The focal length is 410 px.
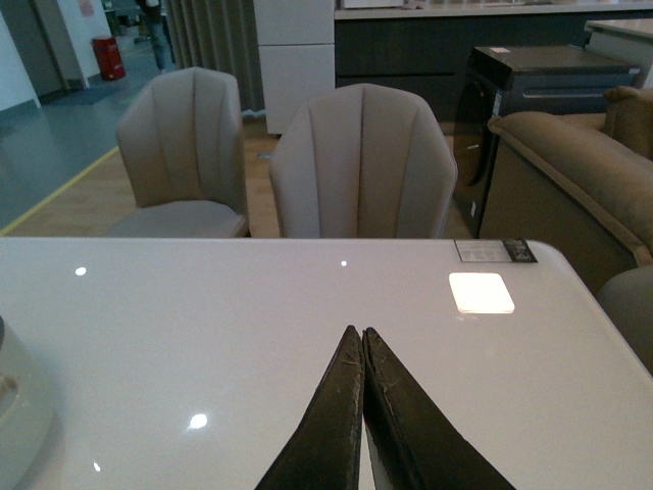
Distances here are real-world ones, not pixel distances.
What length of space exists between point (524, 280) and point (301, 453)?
0.728 metres

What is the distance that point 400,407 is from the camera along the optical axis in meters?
0.072

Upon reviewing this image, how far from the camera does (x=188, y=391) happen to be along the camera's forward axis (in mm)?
518

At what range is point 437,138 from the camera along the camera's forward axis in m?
0.986

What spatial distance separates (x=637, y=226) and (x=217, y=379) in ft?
3.309

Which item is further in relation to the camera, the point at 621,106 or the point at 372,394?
the point at 621,106

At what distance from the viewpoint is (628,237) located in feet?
3.193

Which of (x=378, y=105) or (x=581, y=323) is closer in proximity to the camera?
(x=581, y=323)

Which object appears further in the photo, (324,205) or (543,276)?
(324,205)

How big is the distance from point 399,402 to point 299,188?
3.145ft

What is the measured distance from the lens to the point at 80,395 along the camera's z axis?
1.674 feet

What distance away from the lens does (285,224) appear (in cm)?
102.6

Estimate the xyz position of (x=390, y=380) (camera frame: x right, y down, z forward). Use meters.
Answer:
(0.012, 0.025, 0.079)

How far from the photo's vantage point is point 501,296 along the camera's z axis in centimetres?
66.6

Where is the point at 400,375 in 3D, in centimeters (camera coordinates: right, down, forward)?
(1.5, 2.5, 8.1)

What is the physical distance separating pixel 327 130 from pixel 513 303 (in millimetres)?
605

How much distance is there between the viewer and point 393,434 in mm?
70

